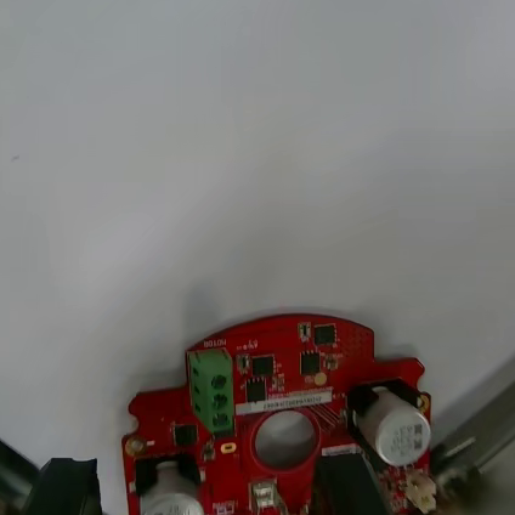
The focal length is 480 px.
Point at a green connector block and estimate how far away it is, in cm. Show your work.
Pixel: (210, 377)
Opposite edges: (209, 350), (212, 433)
Span in pixels = sqrt((212 - 209)^2 + (433 - 350)^2) = 83 px
True span ≈ 2.0 cm
Distance = focal length * true span / span in pixels = 480 * 2.0 / 83 = 11.6 cm
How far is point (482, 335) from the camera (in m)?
0.145
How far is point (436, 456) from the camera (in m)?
0.154
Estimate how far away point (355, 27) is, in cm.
11.2
